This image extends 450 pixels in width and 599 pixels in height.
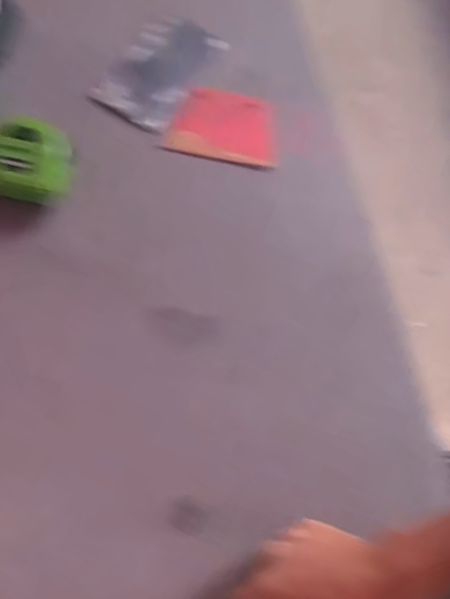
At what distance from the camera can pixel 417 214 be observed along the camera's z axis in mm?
1489

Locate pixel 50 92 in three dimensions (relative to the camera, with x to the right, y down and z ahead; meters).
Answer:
(-0.171, -0.203, 0.550)

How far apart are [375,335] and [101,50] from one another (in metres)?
0.416

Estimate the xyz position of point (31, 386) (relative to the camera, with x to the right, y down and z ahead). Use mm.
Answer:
(-175, 79, 500)

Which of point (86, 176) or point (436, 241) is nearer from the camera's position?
point (86, 176)

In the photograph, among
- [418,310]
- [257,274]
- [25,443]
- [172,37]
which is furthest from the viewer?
[418,310]

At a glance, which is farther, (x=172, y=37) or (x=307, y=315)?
(x=172, y=37)

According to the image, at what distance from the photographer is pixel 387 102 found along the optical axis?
5.030 feet

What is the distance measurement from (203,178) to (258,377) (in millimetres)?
206

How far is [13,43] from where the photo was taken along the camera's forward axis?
1.781ft

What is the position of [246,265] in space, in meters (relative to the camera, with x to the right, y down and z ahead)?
(0.021, -0.033, 0.542)

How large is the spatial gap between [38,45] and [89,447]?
40.8 centimetres

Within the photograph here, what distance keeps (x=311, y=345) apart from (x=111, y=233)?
220 mm

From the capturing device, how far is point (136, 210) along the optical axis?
54.9 cm

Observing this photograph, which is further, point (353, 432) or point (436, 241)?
point (436, 241)

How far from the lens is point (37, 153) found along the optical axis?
1.709 feet

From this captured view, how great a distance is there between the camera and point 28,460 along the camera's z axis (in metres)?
0.490

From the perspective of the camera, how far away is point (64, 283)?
51.5cm

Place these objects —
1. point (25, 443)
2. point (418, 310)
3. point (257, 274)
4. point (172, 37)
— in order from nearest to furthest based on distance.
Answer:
1. point (25, 443)
2. point (257, 274)
3. point (172, 37)
4. point (418, 310)

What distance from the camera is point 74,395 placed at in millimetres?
506

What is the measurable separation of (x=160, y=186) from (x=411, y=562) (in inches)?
15.44

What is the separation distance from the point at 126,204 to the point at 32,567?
33.8cm

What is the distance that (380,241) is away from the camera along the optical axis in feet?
4.766
